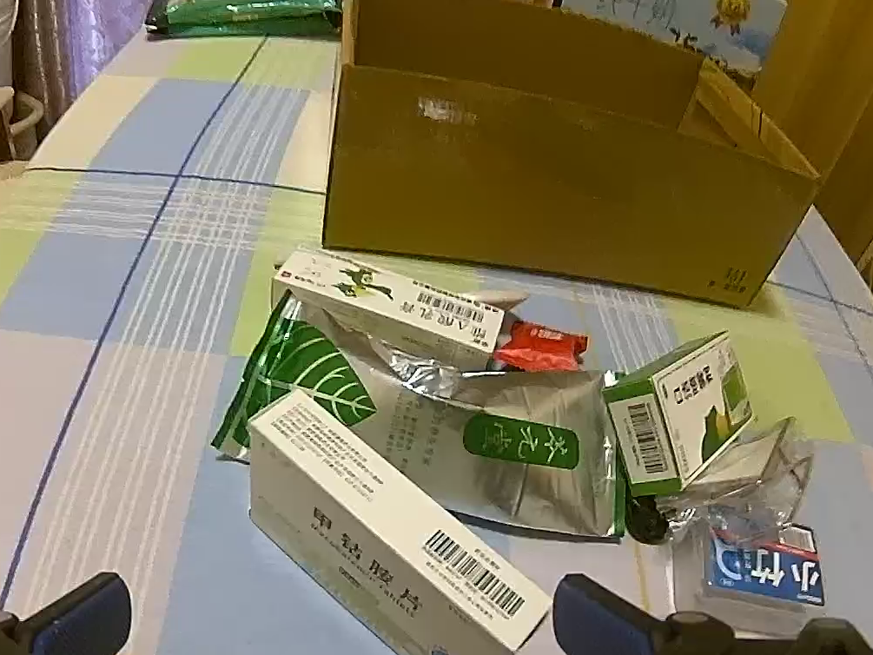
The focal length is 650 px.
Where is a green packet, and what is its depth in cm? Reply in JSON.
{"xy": [510, 448], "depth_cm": 27.7}
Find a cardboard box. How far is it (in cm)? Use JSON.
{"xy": [495, 130], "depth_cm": 33.3}
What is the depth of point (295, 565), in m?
0.271
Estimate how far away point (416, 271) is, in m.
0.407
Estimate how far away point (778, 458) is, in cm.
25.3
